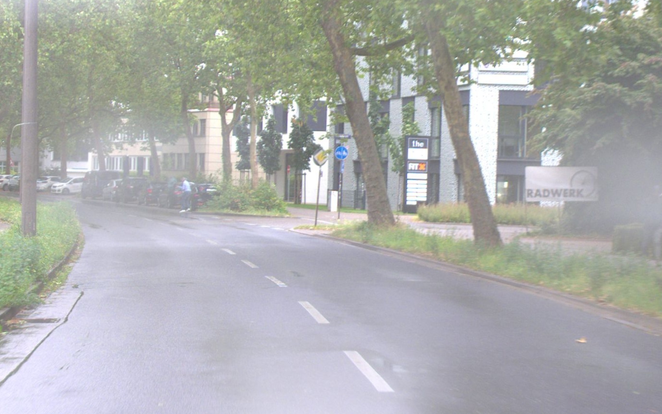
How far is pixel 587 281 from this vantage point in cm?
2386

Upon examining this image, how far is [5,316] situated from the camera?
56.6 ft

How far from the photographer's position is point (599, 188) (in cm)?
5739

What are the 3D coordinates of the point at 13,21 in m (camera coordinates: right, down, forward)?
(-13.79, -7.99, 71.59)

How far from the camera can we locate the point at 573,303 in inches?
881

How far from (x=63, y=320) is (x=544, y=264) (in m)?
9.64

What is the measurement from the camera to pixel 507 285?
25510mm

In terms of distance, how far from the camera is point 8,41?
7106 centimetres

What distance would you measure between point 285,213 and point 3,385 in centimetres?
6270

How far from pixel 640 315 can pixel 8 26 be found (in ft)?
180

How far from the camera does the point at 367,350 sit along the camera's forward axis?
50.9 ft

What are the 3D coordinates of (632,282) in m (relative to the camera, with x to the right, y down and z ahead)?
(4.49, 1.11, 24.73)

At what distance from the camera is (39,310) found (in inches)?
797

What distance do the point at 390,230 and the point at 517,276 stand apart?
2012cm

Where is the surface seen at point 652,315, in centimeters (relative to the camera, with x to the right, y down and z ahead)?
(380, 127, 1963)

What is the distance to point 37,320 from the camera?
62.5 ft
